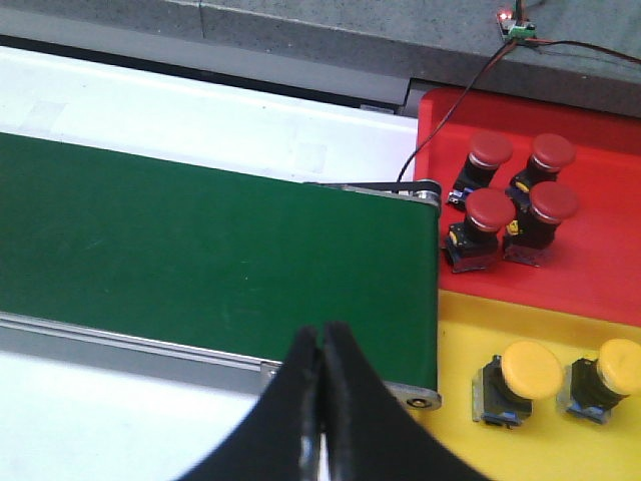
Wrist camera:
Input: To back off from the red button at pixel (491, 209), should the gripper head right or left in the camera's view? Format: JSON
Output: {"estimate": "left"}
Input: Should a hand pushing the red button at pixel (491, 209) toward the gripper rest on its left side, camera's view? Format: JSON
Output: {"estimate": "no"}
